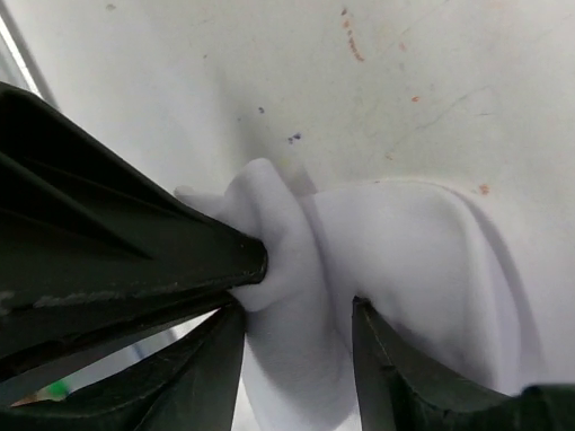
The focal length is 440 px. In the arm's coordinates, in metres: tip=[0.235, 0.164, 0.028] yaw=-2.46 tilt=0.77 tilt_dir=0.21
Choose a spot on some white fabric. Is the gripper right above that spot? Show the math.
White fabric: pixel (401, 245)
Going straight down, the gripper lands at: (296, 309)
Error right in the image ~ 0.028 m
Error up in the image ~ 0.029 m
Image right, in the arm's axes = (cos(yaw), sin(yaw)) = (cos(-2.46), sin(-2.46)) = (-0.777, -0.630)
Image up, in the arm's axes = (-sin(yaw), cos(yaw)) = (0.630, -0.777)
Move = error right * image right + error up * image up = 0.028 * (-0.777, -0.630) + 0.029 * (0.630, -0.777) = (-0.003, -0.040) m
Goal = tip + move = (0.235, 0.164) + (-0.003, -0.040) = (0.232, 0.124) m
Length of the move = sqrt((-0.003)**2 + (-0.040)**2) = 0.040 m
Lined up (within 0.02 m)? 0.040 >= 0.02, so no
